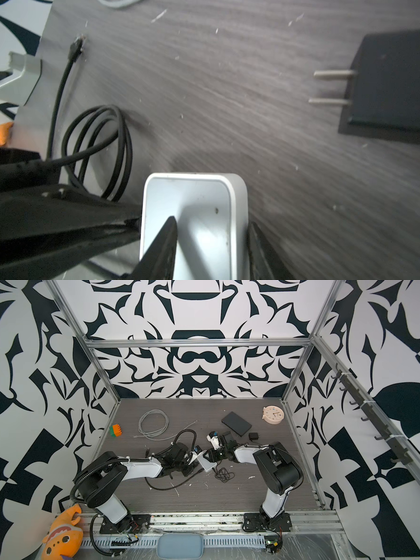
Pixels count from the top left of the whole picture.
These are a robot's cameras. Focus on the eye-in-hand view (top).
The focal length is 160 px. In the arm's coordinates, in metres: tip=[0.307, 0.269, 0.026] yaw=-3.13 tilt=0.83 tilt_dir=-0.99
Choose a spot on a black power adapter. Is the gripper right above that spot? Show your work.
Black power adapter: pixel (403, 81)
Where the gripper would land: (213, 230)
Gap right in the image ≈ 0.084 m
Gap up in the image ≈ 0.060 m
Image right, in the arm's axes = (cos(yaw), sin(yaw)) = (cos(-3.13), sin(-3.13)) = (-1.000, -0.012)
Image up, in the arm's axes = (-sin(yaw), cos(yaw)) = (0.012, -1.000)
Move = gap right × image right + gap up × image up = 0.084 × (-1.000, -0.012) + 0.060 × (0.012, -1.000) = (-0.083, -0.061) m
Goal = tip + move = (0.307, 0.269) + (-0.083, -0.061) = (0.224, 0.208) m
Distance to move = √((-0.083)² + (-0.061)²) = 0.103 m
Lined up (within 0.02 m)? 0.103 ≥ 0.02, so no
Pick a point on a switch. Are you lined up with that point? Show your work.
Switch: pixel (194, 192)
Where the gripper would land: (213, 230)
Gap right in the image ≈ -0.006 m
Gap up in the image ≈ 0.021 m
Image right, in the arm's axes = (cos(yaw), sin(yaw)) = (cos(-3.13), sin(-3.13)) = (-1.000, -0.012)
Image up, in the arm's axes = (-sin(yaw), cos(yaw)) = (0.012, -1.000)
Move = gap right × image right + gap up × image up = -0.006 × (-1.000, -0.012) + 0.021 × (0.012, -1.000) = (0.006, -0.021) m
Goal = tip + move = (0.307, 0.269) + (0.006, -0.021) = (0.313, 0.248) m
Distance to move = √(0.006² + (-0.021)²) = 0.022 m
Lined up (within 0.02 m)? 0.022 ≥ 0.02, so no
